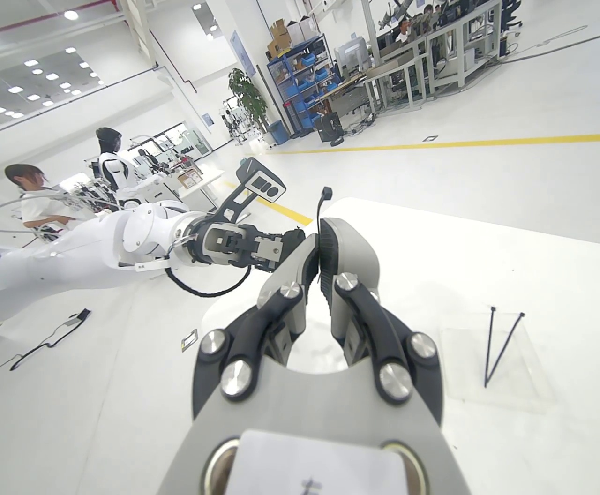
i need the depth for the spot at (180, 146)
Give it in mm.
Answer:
about 5534 mm
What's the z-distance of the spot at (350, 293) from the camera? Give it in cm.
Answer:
about 8.4 cm
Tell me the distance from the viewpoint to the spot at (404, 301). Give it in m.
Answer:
about 0.381 m
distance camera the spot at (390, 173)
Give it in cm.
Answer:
about 214.3 cm
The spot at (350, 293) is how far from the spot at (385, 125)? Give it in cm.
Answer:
about 374.3 cm
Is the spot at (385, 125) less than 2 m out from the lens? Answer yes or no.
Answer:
no
